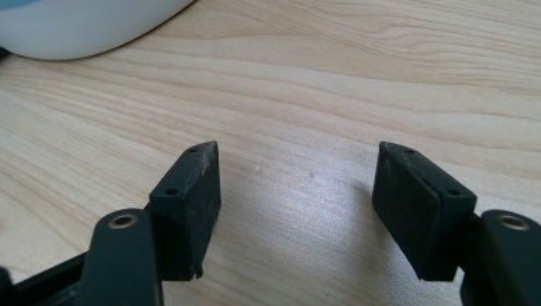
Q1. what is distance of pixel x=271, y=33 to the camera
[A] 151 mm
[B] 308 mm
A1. A

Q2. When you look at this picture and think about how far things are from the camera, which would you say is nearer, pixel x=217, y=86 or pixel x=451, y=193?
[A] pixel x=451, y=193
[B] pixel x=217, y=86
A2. A

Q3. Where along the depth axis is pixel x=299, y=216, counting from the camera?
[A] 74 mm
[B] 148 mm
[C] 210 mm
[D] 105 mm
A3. D

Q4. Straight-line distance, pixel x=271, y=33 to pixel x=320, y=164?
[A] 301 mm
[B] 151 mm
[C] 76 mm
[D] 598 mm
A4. C

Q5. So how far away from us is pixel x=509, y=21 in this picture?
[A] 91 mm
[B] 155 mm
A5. B

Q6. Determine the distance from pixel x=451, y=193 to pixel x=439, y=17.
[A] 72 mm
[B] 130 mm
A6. B

